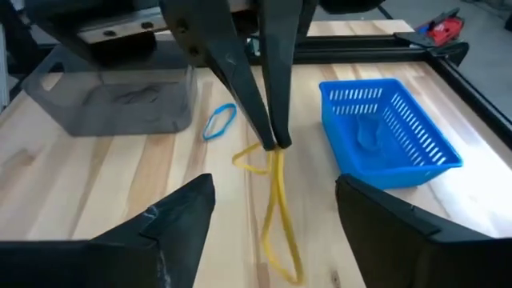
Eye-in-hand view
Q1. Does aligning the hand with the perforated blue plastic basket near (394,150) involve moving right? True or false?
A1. true

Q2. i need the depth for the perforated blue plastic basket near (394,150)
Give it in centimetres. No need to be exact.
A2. 34

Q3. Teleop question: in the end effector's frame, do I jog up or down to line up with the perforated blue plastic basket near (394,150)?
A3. down

